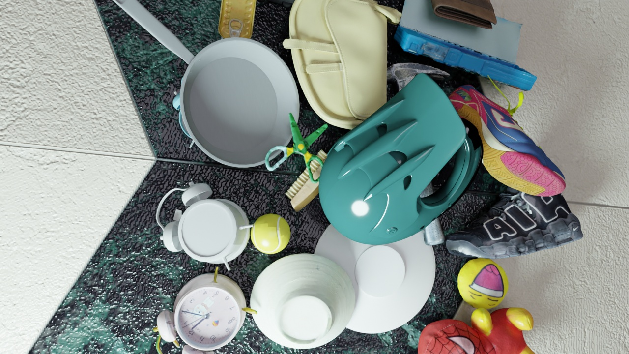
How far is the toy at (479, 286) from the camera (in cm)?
81.9
